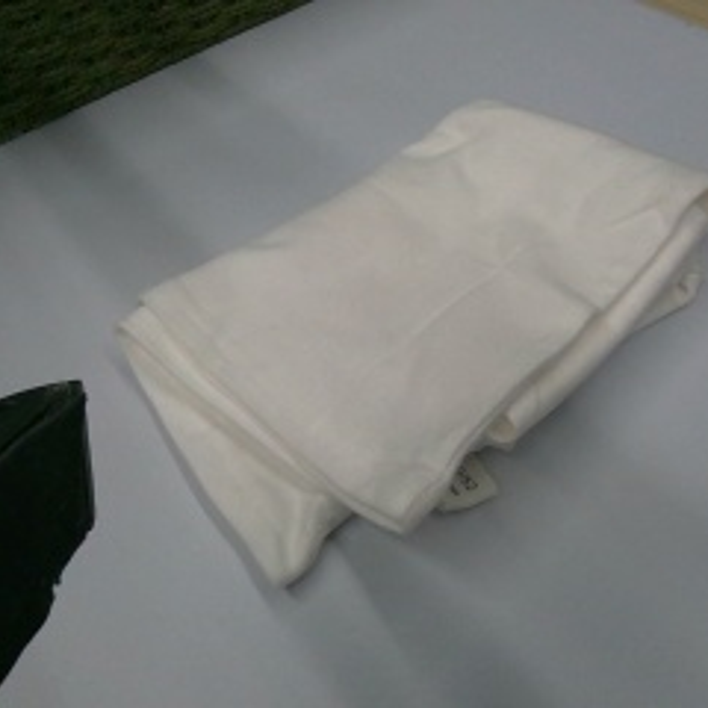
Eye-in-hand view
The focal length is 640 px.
For the small sewn label seen at (470, 488) to be centred across the width of the image, it must move to the left.
The way the small sewn label seen at (470, 488) must go, vertically in the frame, to land at the white cloth seen at (367, 346) is up.
